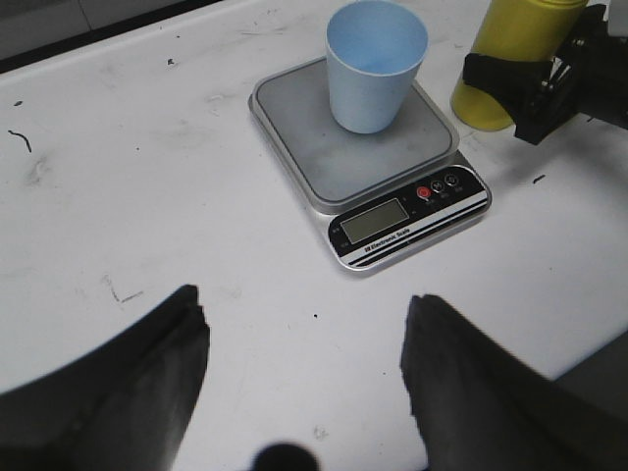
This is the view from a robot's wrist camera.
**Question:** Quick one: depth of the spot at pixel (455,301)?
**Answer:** approximately 38.4 centimetres

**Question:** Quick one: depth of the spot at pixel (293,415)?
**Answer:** approximately 34.0 centimetres

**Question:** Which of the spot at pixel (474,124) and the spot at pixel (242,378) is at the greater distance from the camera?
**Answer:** the spot at pixel (474,124)

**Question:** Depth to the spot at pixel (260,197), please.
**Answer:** approximately 42.2 centimetres

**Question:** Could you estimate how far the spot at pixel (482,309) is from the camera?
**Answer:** approximately 38.1 centimetres

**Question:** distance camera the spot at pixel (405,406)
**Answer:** approximately 34.5 centimetres

